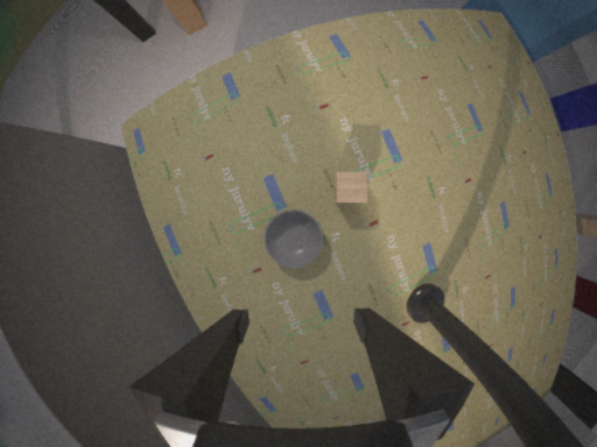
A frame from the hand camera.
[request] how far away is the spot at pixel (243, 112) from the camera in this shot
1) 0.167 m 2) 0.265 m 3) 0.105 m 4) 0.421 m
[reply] 4
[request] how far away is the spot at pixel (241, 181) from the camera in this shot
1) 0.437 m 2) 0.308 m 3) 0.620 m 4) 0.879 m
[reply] 1
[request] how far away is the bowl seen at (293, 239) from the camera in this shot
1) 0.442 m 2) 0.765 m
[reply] 1
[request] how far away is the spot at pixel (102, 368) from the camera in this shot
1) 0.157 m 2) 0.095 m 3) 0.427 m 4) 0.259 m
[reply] 4
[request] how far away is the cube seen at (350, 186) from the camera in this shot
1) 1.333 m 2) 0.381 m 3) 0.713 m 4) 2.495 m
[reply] 2
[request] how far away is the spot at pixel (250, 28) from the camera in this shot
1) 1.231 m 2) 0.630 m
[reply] 1
